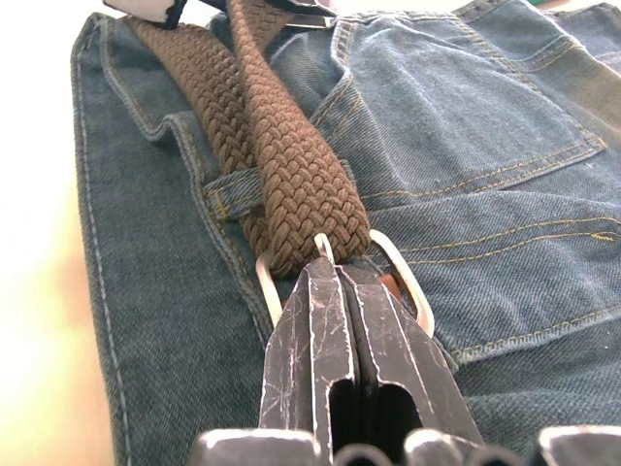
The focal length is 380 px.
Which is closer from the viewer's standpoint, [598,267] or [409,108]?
[598,267]

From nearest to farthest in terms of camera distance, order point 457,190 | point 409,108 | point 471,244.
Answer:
1. point 471,244
2. point 457,190
3. point 409,108

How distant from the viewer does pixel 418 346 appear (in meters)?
0.065

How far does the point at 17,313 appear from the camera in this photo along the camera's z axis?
0.098m

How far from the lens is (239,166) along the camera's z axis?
0.414ft

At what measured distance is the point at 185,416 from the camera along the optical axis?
0.089 m

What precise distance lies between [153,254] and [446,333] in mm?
90

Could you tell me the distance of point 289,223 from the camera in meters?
0.107

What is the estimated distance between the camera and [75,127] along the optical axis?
133mm

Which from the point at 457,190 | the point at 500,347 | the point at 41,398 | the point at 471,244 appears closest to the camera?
the point at 41,398

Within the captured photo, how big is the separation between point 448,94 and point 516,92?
5.4 cm

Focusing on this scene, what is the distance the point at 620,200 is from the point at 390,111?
0.397 ft

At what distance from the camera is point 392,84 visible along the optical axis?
0.655 ft

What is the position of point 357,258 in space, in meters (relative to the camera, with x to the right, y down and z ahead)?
(0.014, 0.009, 0.118)

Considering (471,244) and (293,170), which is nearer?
(293,170)

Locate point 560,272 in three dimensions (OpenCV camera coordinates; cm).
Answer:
(9.2, 1.5, 13.8)

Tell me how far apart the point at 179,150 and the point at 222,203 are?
31 millimetres

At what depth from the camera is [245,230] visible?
120mm

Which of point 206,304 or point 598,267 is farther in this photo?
point 598,267

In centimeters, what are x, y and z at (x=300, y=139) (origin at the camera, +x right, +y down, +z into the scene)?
(-0.3, -2.9, 12.1)

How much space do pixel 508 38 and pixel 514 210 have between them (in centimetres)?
19.2

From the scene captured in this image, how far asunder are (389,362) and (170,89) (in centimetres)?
14.1

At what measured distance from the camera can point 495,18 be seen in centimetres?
28.6
